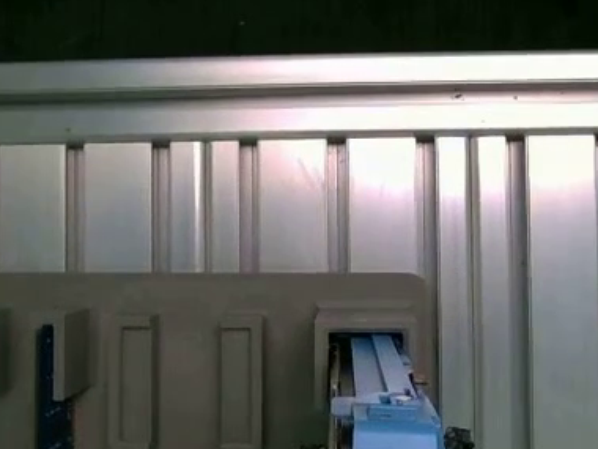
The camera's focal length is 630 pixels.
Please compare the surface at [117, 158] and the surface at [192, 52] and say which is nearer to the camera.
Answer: The surface at [117, 158]
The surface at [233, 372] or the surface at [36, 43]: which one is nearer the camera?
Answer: The surface at [233, 372]
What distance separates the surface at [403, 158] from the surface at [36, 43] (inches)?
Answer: 41.0 inches
